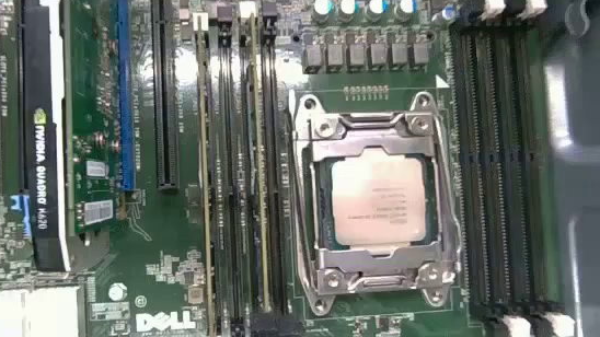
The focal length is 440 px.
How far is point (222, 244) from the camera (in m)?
0.199
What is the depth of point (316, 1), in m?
0.202
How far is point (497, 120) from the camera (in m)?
0.210
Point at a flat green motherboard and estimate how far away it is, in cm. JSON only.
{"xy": [173, 259], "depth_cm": 19.9}
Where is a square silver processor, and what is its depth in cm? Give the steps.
Position in the image: (378, 197)
Endpoints: (373, 148), (383, 243)
Span in the image = sqrt((383 - 373)^2 + (243 - 148)^2) = 96 px
Actual span: about 4.4 cm
Depth = focal length * actual span / span in the image = 440 * 4.4 / 96 = 20.2 cm
